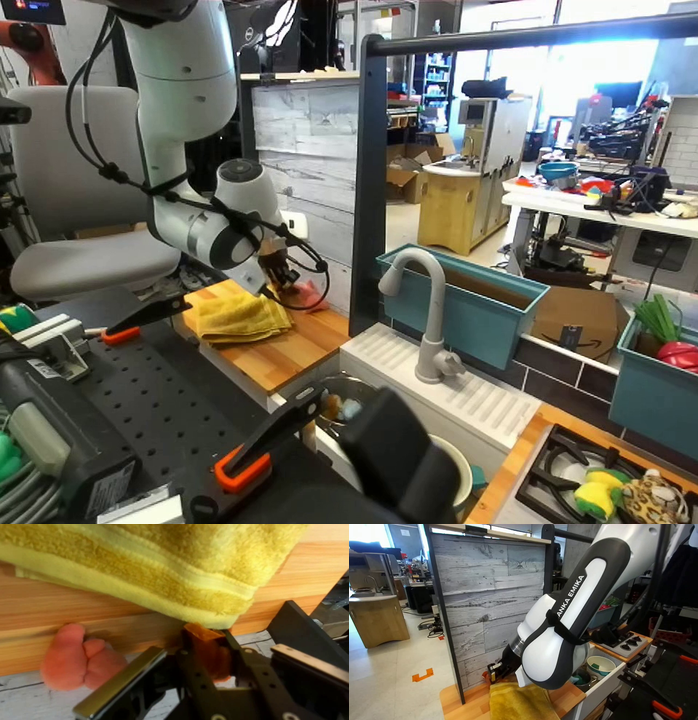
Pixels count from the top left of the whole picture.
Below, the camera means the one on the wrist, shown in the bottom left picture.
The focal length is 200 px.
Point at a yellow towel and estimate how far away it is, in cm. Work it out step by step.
Location: (163, 573)
Opposite edges: (17, 576), (272, 576)
Size in the image = 272 - 17 = 255 px
Real size ≈ 14.8 cm
Depth = focal length × real size / size in the image = 200 × 14.8 / 255 = 11.6 cm
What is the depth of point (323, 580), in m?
0.19
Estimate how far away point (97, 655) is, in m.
0.15
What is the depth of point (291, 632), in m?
0.20
